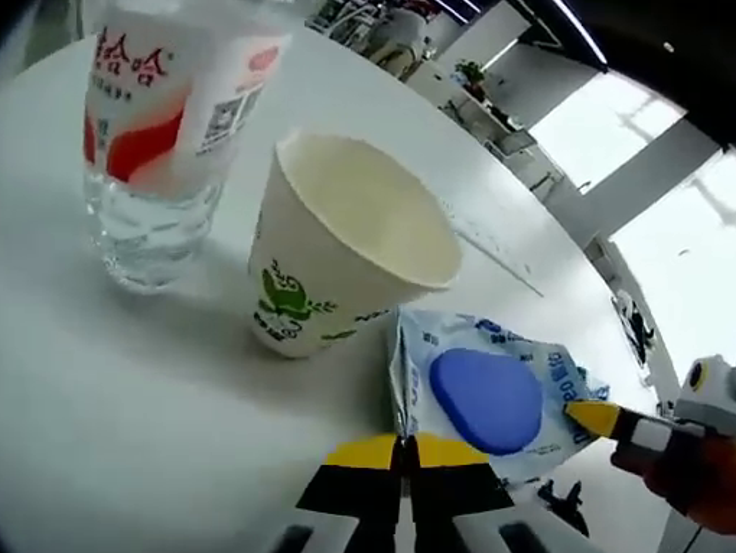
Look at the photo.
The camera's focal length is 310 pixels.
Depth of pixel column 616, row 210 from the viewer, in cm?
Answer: ~210.1 centimetres.
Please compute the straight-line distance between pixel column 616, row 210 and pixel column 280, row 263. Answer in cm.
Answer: ~313.9 centimetres.
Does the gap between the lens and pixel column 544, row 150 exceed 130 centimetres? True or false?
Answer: True.
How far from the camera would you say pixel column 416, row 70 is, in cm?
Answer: ~229.6 centimetres.
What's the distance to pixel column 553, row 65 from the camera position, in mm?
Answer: ~3545 millimetres.
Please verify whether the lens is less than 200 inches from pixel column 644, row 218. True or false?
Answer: True.
